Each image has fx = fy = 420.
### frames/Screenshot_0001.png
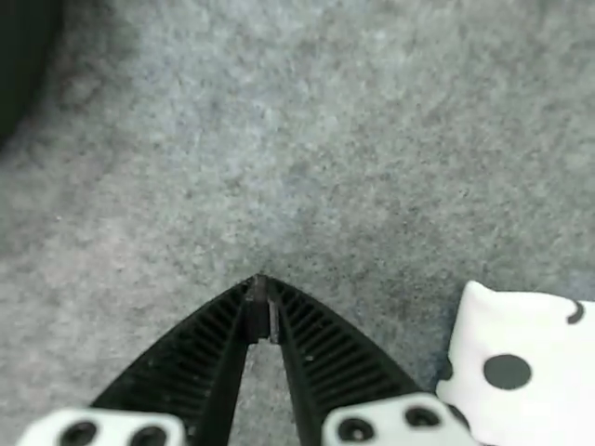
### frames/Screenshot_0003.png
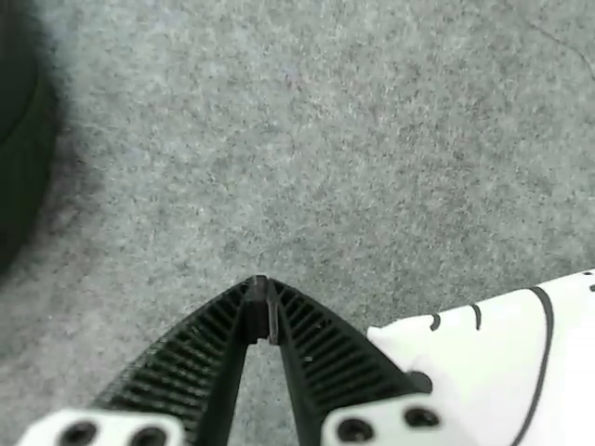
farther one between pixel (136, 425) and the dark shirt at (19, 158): The dark shirt at (19, 158)
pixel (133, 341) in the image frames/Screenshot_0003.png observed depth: 143 mm
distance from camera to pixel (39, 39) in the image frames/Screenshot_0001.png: 95 mm
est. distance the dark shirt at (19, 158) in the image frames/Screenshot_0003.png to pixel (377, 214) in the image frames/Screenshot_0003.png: 118 mm
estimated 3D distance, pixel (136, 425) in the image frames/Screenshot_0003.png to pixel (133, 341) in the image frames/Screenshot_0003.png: 76 mm
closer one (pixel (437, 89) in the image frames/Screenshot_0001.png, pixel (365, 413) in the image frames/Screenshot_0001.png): Pixel (365, 413) in the image frames/Screenshot_0001.png
